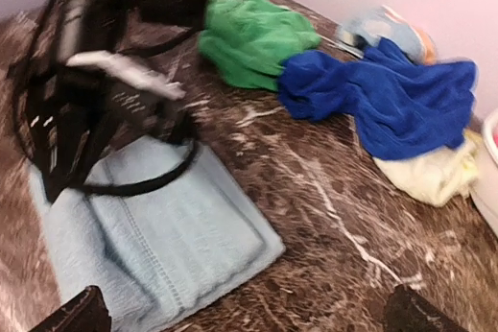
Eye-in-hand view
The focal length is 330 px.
To get the light blue towel at [165, 251] over to the green towel at [252, 34], would it have to go right or left in the image?
Answer:
right
Is advancing the gripper 19 cm enough to take its fingertips past the light blue towel at [165, 251]? Answer yes or no.
Answer:
yes
In terms of distance from the camera, is the light blue towel at [165, 251] closer or farther than the green towel at [252, 34]?
Answer:
closer
